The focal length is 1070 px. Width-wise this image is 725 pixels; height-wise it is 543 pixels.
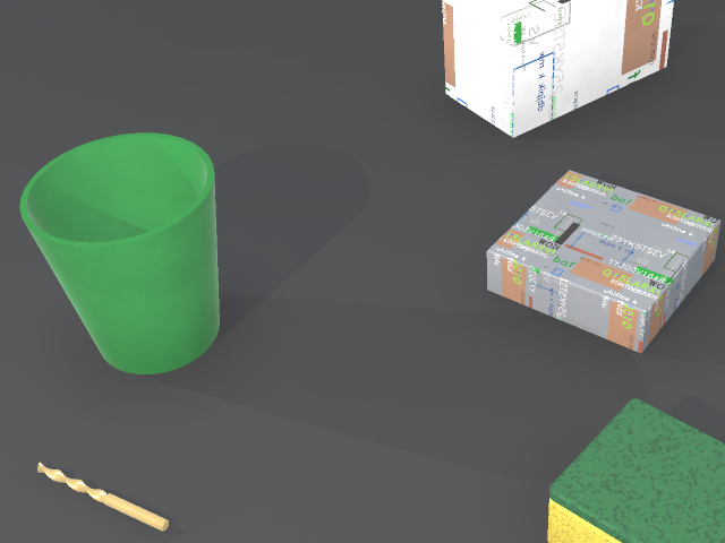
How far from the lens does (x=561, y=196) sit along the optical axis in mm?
534

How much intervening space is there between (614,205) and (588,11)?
0.139 meters

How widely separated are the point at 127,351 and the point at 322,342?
0.296 feet

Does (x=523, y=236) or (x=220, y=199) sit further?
(x=220, y=199)

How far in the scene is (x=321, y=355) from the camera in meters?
0.499

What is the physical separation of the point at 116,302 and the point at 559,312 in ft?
0.663

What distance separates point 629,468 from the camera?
1.284 feet

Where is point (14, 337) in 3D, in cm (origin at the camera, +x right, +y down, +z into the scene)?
(-17.2, 3.3, 52.7)

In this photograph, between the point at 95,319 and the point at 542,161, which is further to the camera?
the point at 542,161

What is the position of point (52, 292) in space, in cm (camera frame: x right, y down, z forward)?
(-16.0, 1.1, 55.2)

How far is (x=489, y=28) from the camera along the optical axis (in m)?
0.597

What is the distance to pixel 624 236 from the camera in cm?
50.5

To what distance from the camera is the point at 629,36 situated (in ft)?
2.081

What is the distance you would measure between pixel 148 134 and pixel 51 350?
0.116 metres

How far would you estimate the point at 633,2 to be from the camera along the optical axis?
621mm

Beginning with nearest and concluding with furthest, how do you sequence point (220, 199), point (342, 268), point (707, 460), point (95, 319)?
point (707, 460)
point (95, 319)
point (342, 268)
point (220, 199)

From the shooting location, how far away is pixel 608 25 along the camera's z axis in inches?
24.38

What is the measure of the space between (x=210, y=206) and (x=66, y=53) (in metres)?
0.348

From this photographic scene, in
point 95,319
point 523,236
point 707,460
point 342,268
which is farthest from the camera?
point 342,268

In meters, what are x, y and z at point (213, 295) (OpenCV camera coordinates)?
(-0.069, 0.011, 0.496)

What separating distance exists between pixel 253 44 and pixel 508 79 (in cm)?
21.5

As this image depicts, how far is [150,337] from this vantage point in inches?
18.88

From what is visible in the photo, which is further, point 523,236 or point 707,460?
point 523,236
